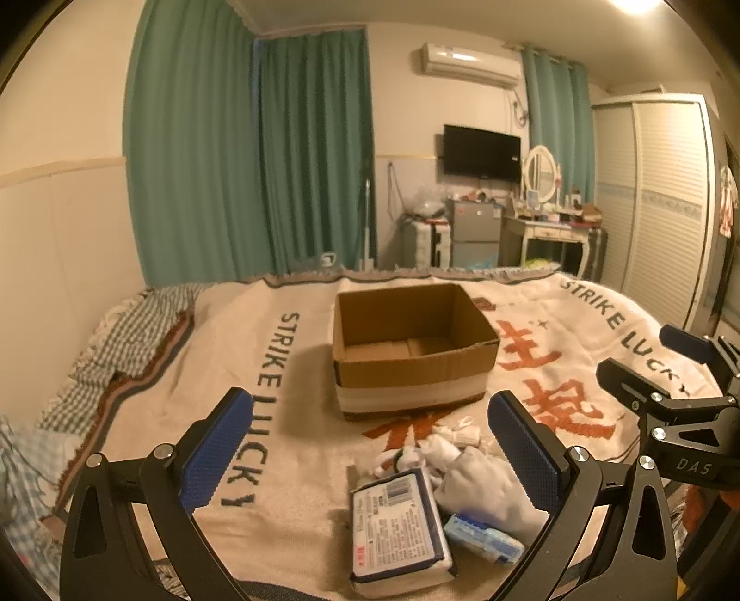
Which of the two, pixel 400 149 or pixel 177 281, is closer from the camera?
pixel 177 281

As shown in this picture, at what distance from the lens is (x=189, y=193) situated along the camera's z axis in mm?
1069

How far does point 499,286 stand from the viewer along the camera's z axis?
723mm

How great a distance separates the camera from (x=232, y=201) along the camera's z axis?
5.059ft

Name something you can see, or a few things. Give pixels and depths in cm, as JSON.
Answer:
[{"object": "white glove", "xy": [490, 481], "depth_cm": 20.0}, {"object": "flat wipes pack", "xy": [398, 527], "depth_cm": 18.3}, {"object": "checked pillow", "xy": [125, 333], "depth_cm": 51.1}, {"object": "small blue tissue pack", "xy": [484, 539], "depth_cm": 15.8}]

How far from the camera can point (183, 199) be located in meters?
1.032

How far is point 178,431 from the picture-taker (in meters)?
0.297

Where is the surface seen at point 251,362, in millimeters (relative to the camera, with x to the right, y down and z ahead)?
(-209, 92, 481)

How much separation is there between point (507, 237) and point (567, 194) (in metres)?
0.870

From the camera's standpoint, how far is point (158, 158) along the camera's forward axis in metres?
0.789

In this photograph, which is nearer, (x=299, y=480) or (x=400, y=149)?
(x=299, y=480)

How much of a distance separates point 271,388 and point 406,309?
26.7 centimetres

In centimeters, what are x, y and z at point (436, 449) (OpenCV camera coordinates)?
(7.2, 14.1, 26.3)

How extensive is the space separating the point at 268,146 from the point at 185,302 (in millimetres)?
1820

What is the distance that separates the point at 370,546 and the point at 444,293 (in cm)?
41.3

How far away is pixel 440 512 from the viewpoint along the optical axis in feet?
0.684

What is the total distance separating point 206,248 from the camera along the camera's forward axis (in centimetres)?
127.5

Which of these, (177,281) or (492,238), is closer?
(177,281)
